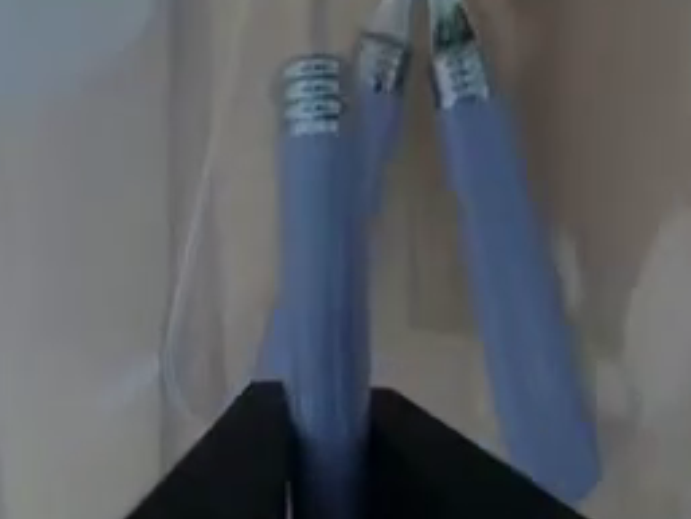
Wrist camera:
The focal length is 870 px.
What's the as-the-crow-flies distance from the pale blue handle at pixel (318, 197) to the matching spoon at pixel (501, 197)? Straight line: 7 centimeters.
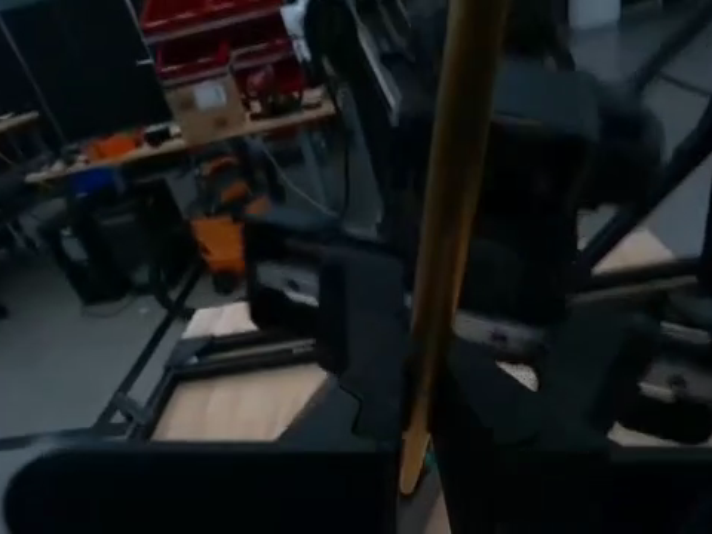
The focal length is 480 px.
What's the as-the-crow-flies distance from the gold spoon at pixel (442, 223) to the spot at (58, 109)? Straight line: 472 centimeters.
